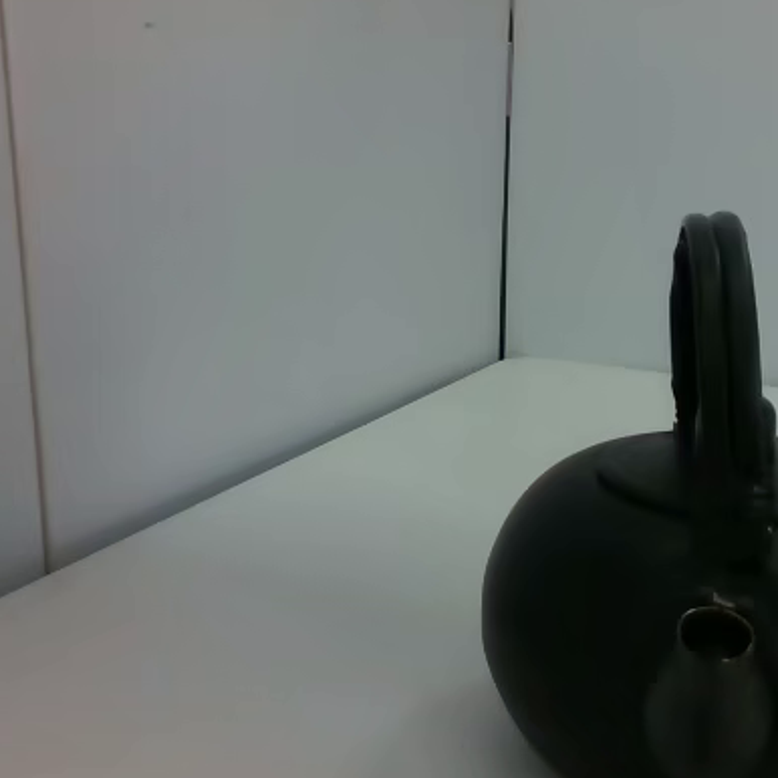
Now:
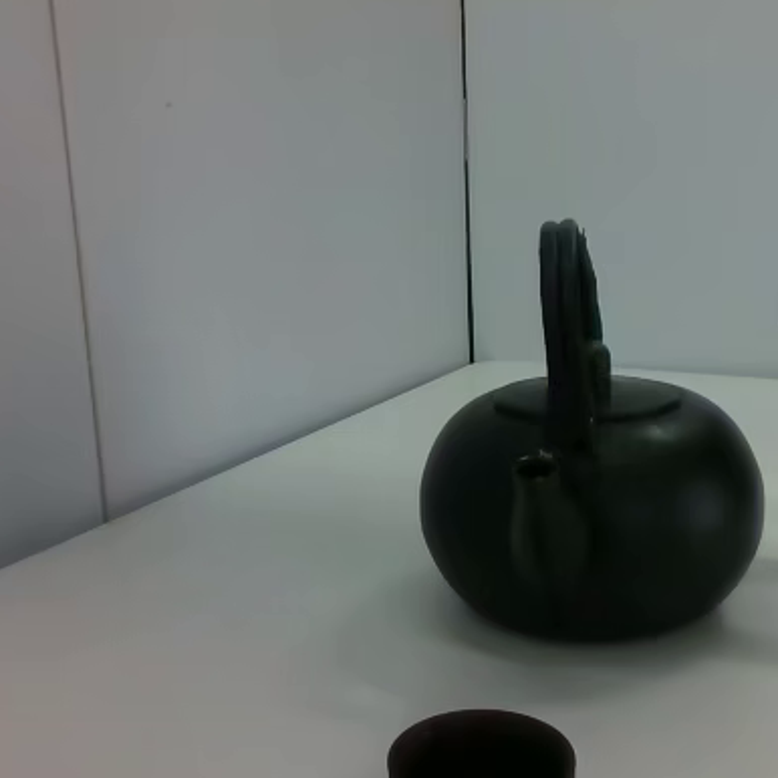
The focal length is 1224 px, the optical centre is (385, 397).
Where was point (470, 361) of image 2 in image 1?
[500, 357]
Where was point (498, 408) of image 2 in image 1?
[605, 483]
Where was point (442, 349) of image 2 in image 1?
[469, 343]
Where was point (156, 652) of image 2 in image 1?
out of view
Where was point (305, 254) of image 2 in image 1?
[315, 228]
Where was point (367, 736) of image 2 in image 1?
out of view
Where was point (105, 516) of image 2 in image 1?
[46, 564]
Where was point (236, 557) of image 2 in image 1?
[215, 642]
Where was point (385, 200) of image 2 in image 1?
[414, 163]
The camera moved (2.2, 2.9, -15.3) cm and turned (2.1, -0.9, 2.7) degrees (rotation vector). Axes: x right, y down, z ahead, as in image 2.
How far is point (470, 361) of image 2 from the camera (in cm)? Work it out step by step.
Same point in image 1: (500, 357)
Lens distortion: small
Without the rotation = (500, 357) rotated by (-2.1, 0.9, -2.7) degrees = (518, 396)
Shift in x = 518 − 470 = 48 px
Pixels from centre = 518 − 385 = 133 px
Depth = (focal length × move right − pixels from centre × move ahead) / shift = (1224 × 2.2 − 133 × (-15.3)) / 48 = (2692.8 − (-2034.9)) / 48 = 4727.7 / 48 = 98.5 cm
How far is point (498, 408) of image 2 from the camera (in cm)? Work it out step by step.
Same point in image 1: (605, 483)
Lens distortion: small
Without the rotation = (605, 483) rotated by (-2.1, 0.9, -2.7) degrees = (631, 518)
Shift in x = 631 − 498 = 133 px
Pixels from centre = 631 − 385 = 246 px
Depth = (focal length × move right − pixels from centre × move ahead) / shift = (1224 × 2.2 − 246 × (-15.3)) / 133 = (2692.8 − (-3763.8)) / 133 = 6456.6 / 133 = 48.5 cm
